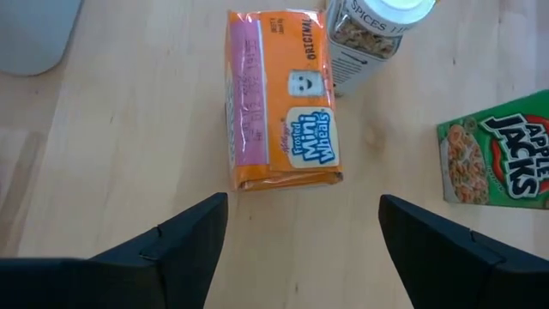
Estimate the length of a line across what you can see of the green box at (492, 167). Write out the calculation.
Actual span ≈ 7.1 cm
Endpoints: (492, 108), (492, 204)
Span in the image = 204 − 108 = 96 px
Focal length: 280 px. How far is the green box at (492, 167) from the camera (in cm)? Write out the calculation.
Depth = focal length × actual span ÷ span in the image = 280 × 7.1 ÷ 96 = 20.7 cm
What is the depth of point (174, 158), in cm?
21.1
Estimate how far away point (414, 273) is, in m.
0.08
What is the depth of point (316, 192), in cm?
22.8
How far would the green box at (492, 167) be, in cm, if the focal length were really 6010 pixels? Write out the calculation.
Depth = focal length × actual span ÷ span in the image = 6010 × 7.1 ÷ 96 = 444.5 cm
